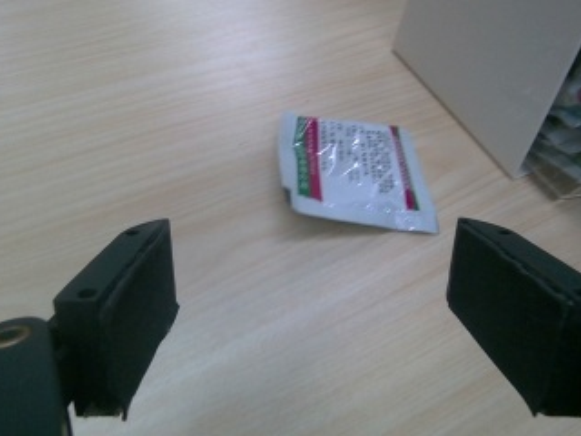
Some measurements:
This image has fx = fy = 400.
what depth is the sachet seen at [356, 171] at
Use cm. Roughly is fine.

21 centimetres

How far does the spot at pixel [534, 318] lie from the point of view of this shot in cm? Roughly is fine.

7 centimetres

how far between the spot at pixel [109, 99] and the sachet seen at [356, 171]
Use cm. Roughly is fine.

15 centimetres

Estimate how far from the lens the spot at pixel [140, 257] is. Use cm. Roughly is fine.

8 centimetres

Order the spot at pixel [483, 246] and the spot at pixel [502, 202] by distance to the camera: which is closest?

the spot at pixel [483, 246]

